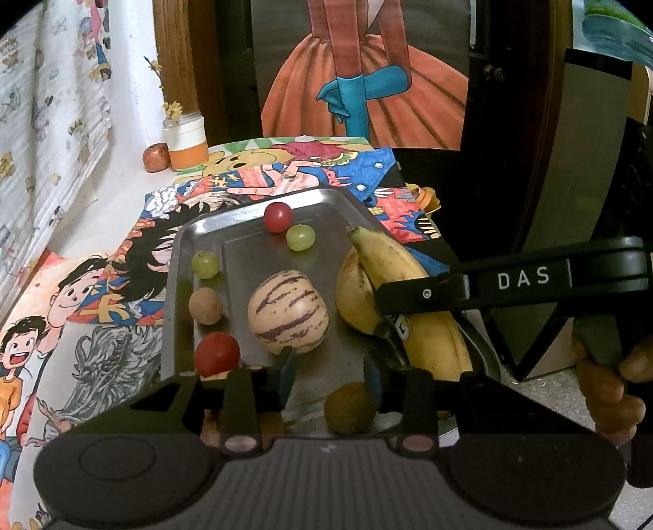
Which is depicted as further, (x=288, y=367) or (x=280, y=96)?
(x=280, y=96)

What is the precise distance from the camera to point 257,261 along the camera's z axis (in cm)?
27.3

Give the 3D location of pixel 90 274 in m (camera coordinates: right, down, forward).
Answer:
(-0.280, -0.010, 0.273)

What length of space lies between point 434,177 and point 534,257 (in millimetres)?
885

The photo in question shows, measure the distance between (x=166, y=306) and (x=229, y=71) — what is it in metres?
0.730

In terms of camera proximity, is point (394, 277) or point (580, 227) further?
point (580, 227)

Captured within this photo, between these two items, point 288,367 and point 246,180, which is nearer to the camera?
point 288,367

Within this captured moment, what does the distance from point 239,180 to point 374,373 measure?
0.349 metres

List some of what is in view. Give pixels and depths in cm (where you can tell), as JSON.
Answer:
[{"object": "tray", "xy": [191, 261]}, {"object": "bananas", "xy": [390, 263], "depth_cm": 18.7}, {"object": "small brown fruit", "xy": [349, 407], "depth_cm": 14.1}, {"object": "pepino melon", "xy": [287, 317], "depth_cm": 16.7}]

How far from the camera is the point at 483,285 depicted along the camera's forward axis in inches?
4.32

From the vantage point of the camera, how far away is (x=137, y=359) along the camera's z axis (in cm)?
18.9

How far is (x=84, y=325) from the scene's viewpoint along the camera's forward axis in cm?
20.7

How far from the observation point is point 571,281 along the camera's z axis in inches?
3.34

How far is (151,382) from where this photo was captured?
0.172m

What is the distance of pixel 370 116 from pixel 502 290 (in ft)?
2.600

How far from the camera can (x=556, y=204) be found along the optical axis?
59.4 centimetres

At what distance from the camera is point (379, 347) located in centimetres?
19.5

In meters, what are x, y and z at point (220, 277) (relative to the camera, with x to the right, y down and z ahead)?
(-0.096, -0.004, 0.258)
